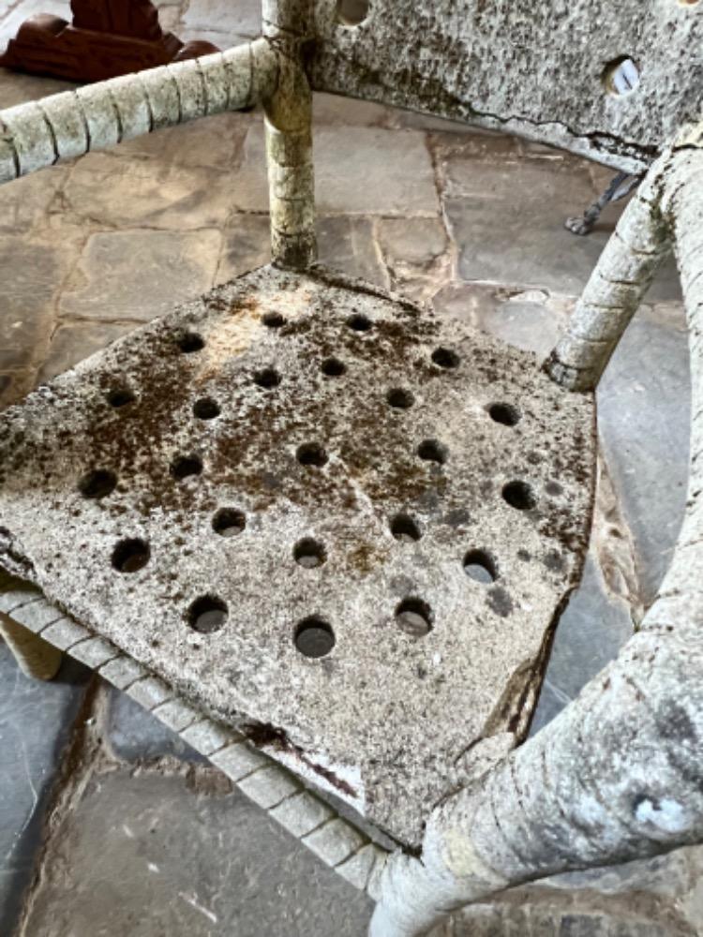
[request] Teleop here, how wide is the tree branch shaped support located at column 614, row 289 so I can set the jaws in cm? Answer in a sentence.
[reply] The tree branch shaped support located at column 614, row 289 measures 4.3 cm across.
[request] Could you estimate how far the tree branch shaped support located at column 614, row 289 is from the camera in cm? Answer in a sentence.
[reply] In this image, the depth of the tree branch shaped support located at column 614, row 289 is roughly 90.2 cm.
